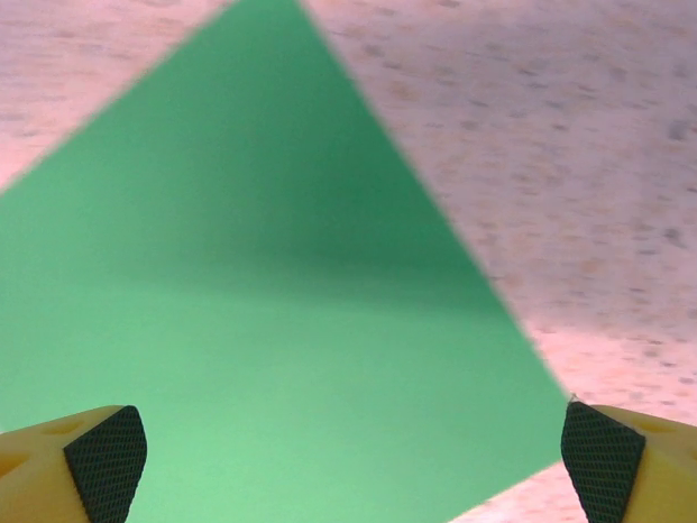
camera-to-paper near (268, 329) distance: 0.155 meters
pixel (135, 444) depth from viewpoint: 0.091 meters
est. distance the paper near (268, 329) to pixel (52, 483): 0.091 meters
pixel (295, 153) camera distance: 0.149 meters
sensor-to-pixel (136, 414) distance: 0.092 meters
pixel (406, 430) depth: 0.152 meters
distance camera to pixel (52, 483): 0.067 meters
